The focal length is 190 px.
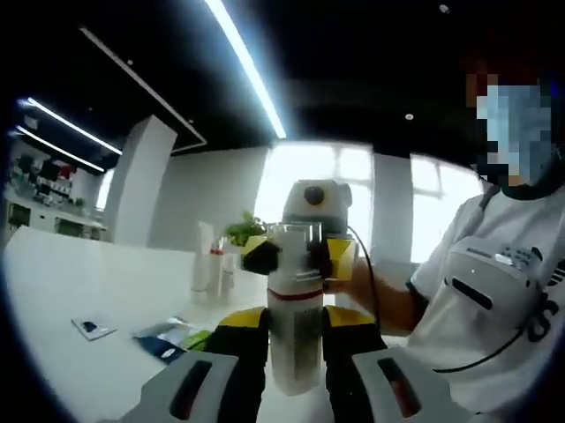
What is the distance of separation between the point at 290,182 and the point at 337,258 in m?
2.836

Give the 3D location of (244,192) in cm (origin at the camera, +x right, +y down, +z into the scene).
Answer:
(-73.5, -47.0, 283.6)

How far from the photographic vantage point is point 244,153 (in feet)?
9.773

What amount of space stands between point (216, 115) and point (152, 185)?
1.535 metres

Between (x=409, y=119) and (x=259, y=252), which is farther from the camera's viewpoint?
(x=409, y=119)

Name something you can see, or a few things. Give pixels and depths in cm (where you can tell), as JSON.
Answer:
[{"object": "little card", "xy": [92, 328]}, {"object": "white skincare bottle", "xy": [296, 339], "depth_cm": 9.3}, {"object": "flat sachets", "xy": [171, 337], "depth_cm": 18.8}, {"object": "white table", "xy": [79, 300]}, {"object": "white shirt", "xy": [425, 337]}, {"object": "small green plant", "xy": [244, 230], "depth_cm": 120.3}]

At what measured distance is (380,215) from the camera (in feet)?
8.234

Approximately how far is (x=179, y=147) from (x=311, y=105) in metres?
2.731

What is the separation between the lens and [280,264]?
98 mm

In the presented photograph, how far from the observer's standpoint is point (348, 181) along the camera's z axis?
2715mm

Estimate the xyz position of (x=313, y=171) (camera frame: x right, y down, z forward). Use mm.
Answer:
(350, -799, 2834)

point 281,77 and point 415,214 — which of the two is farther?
point 415,214

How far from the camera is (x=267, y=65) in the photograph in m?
1.664

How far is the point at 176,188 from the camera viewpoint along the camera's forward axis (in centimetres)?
308.9

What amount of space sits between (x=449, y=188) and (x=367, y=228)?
1.803 metres

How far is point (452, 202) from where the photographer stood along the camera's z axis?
2300mm

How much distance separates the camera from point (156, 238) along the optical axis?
295.4 centimetres

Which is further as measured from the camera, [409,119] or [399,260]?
[399,260]
